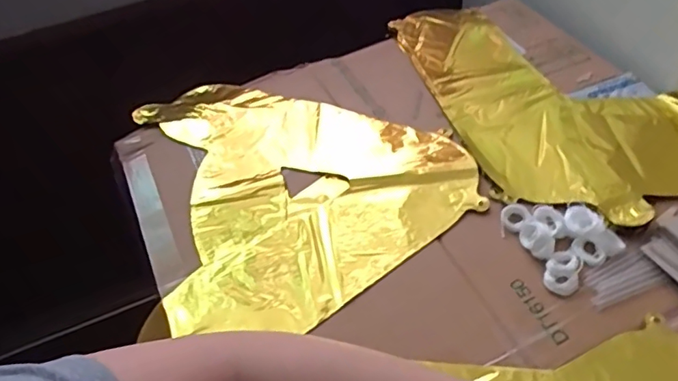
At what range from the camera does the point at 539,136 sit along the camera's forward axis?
0.574 metres

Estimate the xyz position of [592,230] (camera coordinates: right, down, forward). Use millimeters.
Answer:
(223, 35, 477)

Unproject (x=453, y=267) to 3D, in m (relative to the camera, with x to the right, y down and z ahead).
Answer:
(0.103, 0.069, 0.488)

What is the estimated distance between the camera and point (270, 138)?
60.8cm

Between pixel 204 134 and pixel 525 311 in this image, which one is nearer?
pixel 525 311

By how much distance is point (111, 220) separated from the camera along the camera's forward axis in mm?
643

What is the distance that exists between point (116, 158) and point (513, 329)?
476 millimetres

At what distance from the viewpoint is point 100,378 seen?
27.9 cm

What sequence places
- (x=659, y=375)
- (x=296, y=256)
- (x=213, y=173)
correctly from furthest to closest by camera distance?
(x=213, y=173), (x=296, y=256), (x=659, y=375)

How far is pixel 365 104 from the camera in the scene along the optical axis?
0.646m

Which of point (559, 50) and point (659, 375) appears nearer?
point (659, 375)

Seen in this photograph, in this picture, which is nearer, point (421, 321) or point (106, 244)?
point (421, 321)

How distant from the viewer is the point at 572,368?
41.6 cm

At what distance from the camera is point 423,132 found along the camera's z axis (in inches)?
23.43

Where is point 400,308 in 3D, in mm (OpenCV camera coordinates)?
(53, 101, 462)

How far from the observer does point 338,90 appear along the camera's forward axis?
669 millimetres

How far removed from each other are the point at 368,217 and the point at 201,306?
177mm

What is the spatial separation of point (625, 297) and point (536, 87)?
0.932 feet

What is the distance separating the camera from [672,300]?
450 millimetres

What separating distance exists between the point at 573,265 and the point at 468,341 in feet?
0.383

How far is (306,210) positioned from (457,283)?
16.4 centimetres

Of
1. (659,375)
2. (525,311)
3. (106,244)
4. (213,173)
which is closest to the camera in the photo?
(659,375)

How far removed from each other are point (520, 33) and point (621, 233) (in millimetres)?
336
